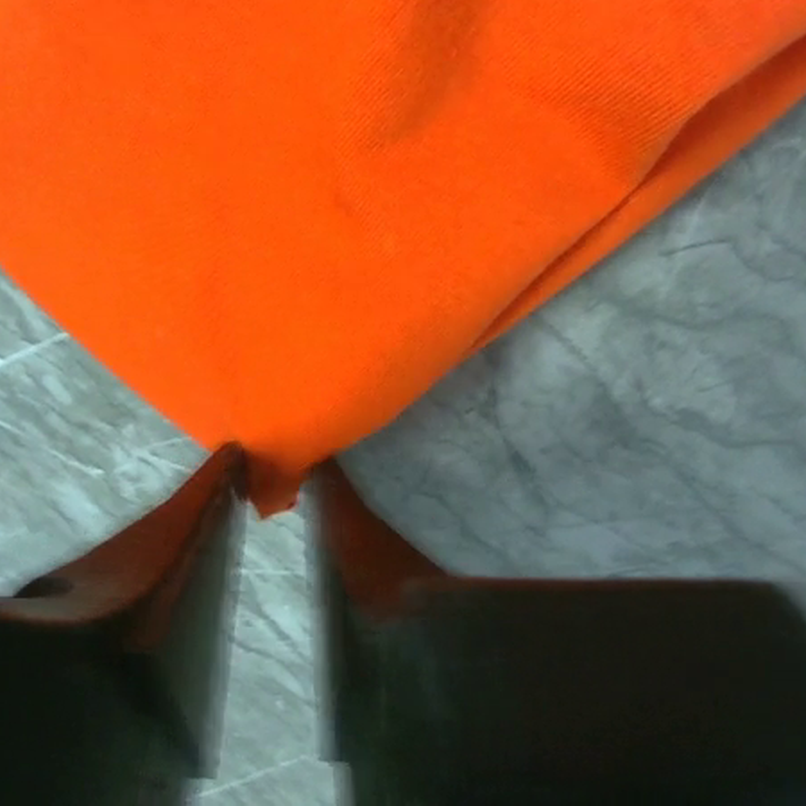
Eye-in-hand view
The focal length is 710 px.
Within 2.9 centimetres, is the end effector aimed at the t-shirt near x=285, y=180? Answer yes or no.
No

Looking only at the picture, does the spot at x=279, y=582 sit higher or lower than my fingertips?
Lower

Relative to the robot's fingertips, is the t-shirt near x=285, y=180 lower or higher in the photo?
Higher

